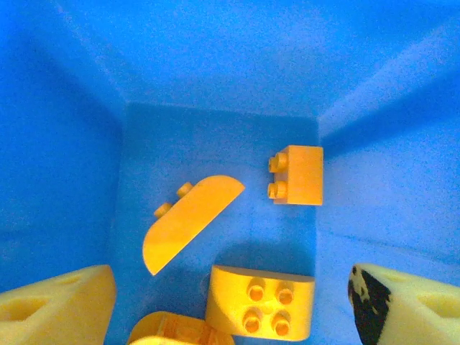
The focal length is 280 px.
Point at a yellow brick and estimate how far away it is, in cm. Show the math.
Pixel: (254, 303)
Endpoints: (208, 297), (311, 310)
Apparent span = √((311 − 208)² + (310 − 297)²) = 104 px
Actual span ≈ 6.0 cm
Distance = focal length × actual span / apparent span = 280 × 6.0 / 104 = 16.2 cm
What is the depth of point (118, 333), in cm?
16.3
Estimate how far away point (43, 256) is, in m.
0.101
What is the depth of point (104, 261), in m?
0.159
